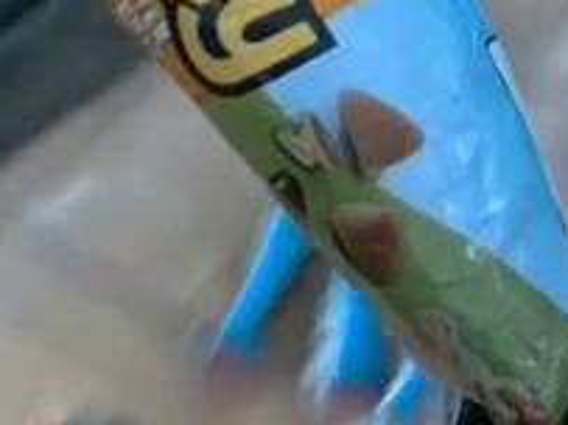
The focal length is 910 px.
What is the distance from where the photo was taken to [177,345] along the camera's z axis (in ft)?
1.253

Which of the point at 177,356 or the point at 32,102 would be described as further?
the point at 32,102

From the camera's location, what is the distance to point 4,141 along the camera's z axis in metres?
0.438

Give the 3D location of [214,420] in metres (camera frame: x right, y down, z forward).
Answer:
(-0.026, 0.082, 0.360)

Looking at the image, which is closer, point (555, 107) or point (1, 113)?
point (1, 113)

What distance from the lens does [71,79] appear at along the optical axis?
1.505 ft

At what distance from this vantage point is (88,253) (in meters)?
0.412

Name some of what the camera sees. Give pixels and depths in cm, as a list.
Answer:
- glossy blue-and-orange foil granola bar [328,62]: 8.4 cm

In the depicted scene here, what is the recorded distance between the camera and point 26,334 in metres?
0.385

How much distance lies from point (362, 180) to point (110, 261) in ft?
1.101

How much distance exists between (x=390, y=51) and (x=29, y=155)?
1.256 feet

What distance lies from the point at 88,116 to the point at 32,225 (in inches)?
2.77

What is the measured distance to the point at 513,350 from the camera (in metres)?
0.085

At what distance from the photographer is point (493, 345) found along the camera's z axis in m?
0.085

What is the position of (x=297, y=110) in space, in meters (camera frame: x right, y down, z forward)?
(0.002, -0.009, 0.084)

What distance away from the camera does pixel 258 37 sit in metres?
0.083
